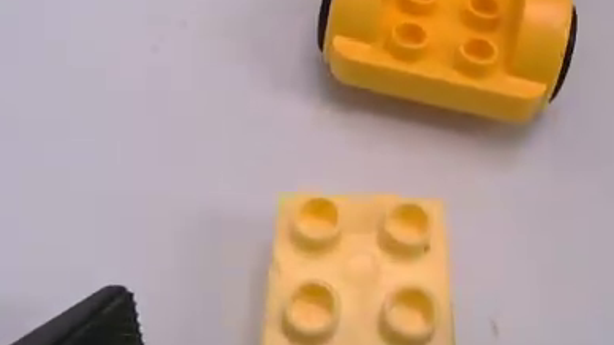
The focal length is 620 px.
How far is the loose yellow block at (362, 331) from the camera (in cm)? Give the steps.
True size ≈ 3.2 cm
Edge pixels: (261, 331), (453, 331)
Apparent size = 453 - 261 = 192 px
Depth = focal length · true size / apparent size = 620 · 3.2 / 192 = 10.3 cm
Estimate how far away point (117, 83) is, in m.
0.155
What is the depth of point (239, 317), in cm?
12.2
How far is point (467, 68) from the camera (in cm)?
14.3
